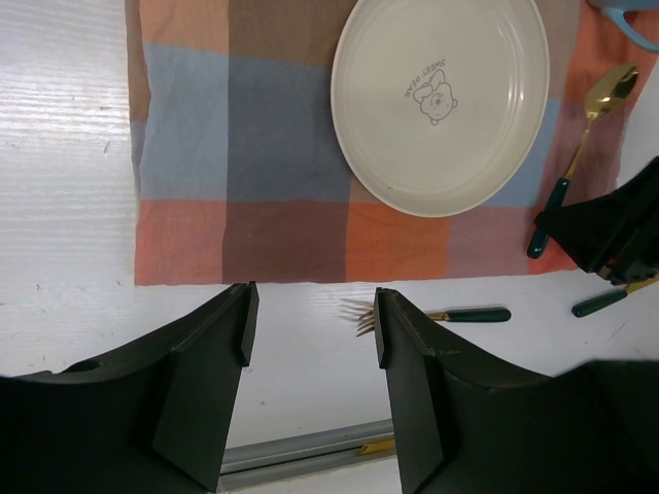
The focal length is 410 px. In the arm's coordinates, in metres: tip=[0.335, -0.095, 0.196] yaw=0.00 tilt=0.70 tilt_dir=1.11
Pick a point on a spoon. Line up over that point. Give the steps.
Spoon: at (589, 129)
Going straight down, the gripper lands at: (241, 214)
Offset right in the picture ≈ 0.343 m
Offset up in the picture ≈ 0.069 m
Picture right, in the arm's axes = (cos(yaw), sin(yaw)) = (cos(0.00), sin(0.00)) = (1.000, 0.000)
Picture up, in the arm's axes = (-sin(yaw), cos(yaw)) = (0.000, 1.000)
Move = offset right × picture right + offset up × picture up = 0.343 × (1.000, 0.000) + 0.069 × (0.000, 1.000) = (0.343, 0.069) m
Target = tip + move = (0.335, -0.095) + (0.343, 0.069) = (0.678, -0.026) m
Length of the move = √(0.343² + 0.069²) = 0.350 m
Already lined up (within 0.02 m)? 0.350 ≥ 0.02, so no
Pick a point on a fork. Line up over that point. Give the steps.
Fork: at (478, 315)
Going straight down, the gripper lands at: (241, 214)
Offset right in the picture ≈ 0.240 m
Offset up in the picture ≈ -0.121 m
Picture right, in the arm's axes = (cos(yaw), sin(yaw)) = (cos(0.00), sin(0.00)) = (1.000, 0.000)
Picture up, in the arm's axes = (-sin(yaw), cos(yaw)) = (0.000, 1.000)
Move = offset right × picture right + offset up × picture up = 0.240 × (1.000, 0.000) + (-0.121) × (0.000, 1.000) = (0.240, -0.121) m
Target = tip + move = (0.335, -0.095) + (0.240, -0.121) = (0.575, -0.216) m
Length of the move = √(0.240² + (-0.121)²) = 0.269 m
Already lined up (within 0.02 m)? 0.269 ≥ 0.02, so no
